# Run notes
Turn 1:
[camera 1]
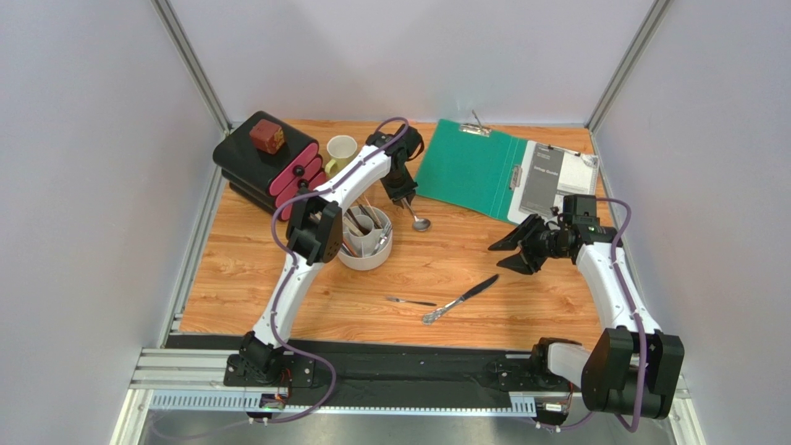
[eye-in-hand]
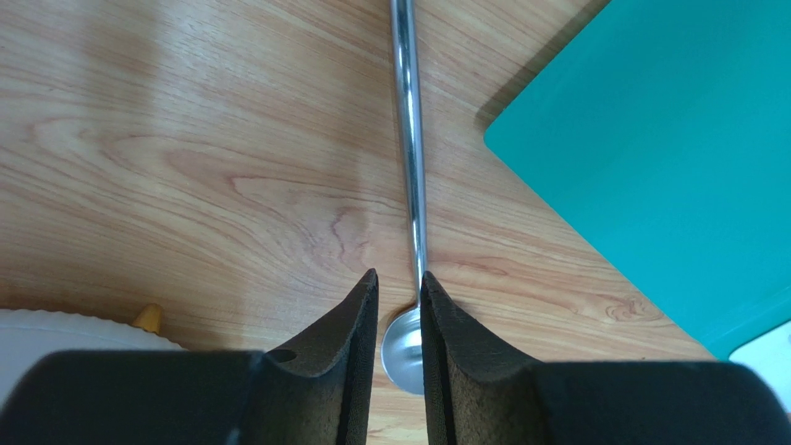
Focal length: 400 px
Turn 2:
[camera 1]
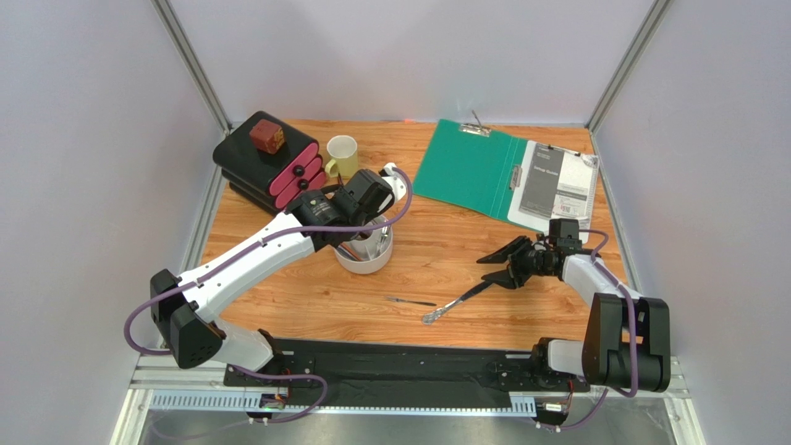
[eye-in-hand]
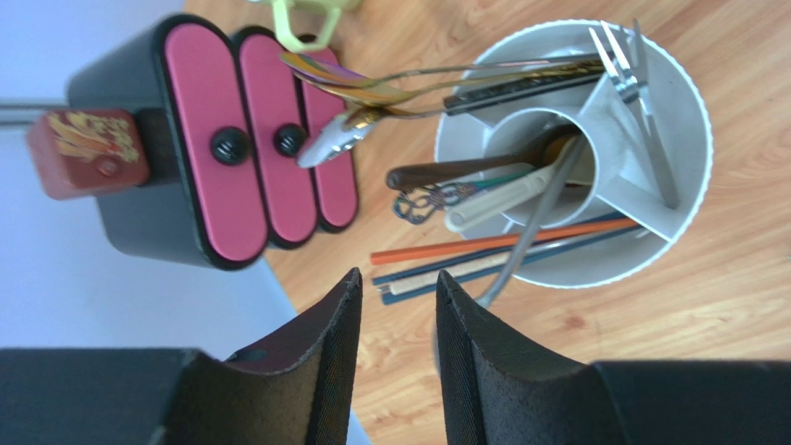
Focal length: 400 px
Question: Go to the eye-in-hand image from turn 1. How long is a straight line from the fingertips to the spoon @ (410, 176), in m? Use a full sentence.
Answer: From the end effector fingertips to the spoon @ (410, 176) it is 0.037 m.

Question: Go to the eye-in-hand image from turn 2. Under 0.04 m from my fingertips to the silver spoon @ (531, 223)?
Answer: no

